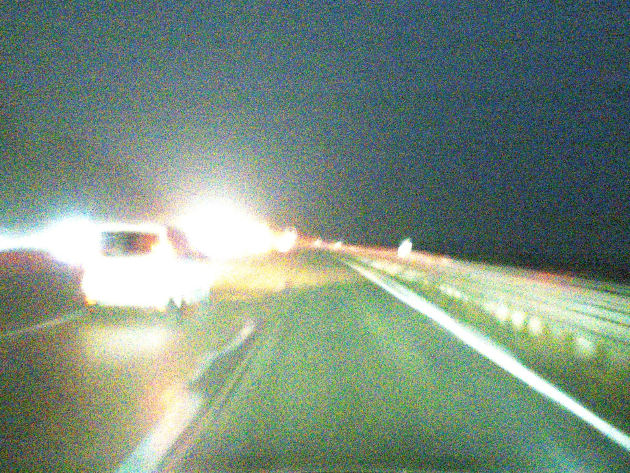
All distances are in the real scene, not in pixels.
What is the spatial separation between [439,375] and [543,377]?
118cm

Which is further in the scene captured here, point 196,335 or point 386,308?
point 386,308

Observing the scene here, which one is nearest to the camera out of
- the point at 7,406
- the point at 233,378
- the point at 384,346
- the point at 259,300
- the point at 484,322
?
the point at 7,406

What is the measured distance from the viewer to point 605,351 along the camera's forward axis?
336 inches

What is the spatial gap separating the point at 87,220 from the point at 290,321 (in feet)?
13.2

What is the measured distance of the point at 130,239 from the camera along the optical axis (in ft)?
35.7

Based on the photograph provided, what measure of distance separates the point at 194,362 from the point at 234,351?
103cm

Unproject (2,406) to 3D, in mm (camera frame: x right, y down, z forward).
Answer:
(-2896, 1502, 6032)

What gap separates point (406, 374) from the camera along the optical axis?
7.45m

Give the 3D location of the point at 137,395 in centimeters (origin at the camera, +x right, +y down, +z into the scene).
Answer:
(-175, 149, 636)

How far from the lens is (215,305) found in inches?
569

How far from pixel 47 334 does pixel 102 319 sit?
0.87 m

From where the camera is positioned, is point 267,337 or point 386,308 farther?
point 386,308

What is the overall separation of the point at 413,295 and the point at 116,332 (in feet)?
31.2

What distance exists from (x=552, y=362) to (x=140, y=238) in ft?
22.4

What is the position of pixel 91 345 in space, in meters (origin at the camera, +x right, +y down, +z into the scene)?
(-3.72, 1.72, 10.75)

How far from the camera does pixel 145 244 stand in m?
11.0

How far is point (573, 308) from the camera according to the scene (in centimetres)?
855

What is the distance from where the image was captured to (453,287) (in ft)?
56.8

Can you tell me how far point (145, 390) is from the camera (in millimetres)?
6576

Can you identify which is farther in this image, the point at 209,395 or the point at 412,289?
the point at 412,289

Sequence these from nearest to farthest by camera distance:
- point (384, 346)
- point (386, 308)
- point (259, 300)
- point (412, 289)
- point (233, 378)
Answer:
point (233, 378), point (384, 346), point (386, 308), point (259, 300), point (412, 289)

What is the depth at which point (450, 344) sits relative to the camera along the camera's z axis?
937 cm
